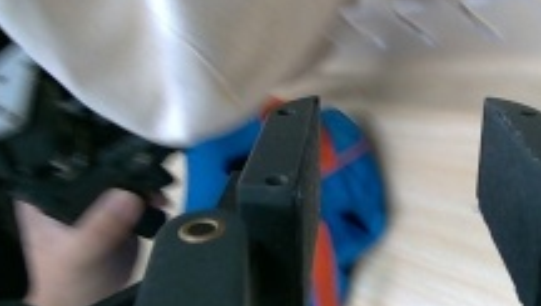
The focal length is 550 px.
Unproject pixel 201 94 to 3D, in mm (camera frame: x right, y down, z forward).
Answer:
(-26, -24, 220)

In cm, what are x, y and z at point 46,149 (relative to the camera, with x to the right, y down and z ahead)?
(-11.9, -0.3, 31.6)

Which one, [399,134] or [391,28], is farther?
[399,134]

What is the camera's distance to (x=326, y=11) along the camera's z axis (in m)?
0.242

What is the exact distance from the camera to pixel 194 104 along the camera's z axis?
0.736 feet

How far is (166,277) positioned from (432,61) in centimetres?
27.2

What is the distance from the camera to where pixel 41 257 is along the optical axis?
33.1 centimetres

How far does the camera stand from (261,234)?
0.247 feet

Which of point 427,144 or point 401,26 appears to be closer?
point 401,26

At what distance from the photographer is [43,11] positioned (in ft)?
0.683

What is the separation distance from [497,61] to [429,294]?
125mm

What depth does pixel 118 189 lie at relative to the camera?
1.048 ft

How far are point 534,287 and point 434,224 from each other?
0.214 m

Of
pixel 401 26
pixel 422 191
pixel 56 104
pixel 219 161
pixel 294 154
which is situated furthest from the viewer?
pixel 219 161

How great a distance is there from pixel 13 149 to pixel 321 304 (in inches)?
7.17

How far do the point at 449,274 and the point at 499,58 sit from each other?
11.3cm

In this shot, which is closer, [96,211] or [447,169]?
[447,169]

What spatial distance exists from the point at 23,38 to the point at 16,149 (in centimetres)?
11.4

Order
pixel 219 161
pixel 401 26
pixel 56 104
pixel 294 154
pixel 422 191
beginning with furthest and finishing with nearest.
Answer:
pixel 219 161
pixel 56 104
pixel 422 191
pixel 401 26
pixel 294 154

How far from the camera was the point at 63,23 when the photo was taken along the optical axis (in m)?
0.213

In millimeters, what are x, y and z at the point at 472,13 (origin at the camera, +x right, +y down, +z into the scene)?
(85, -59, 217)

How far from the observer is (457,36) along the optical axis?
250mm

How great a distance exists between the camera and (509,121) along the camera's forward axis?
0.281 feet
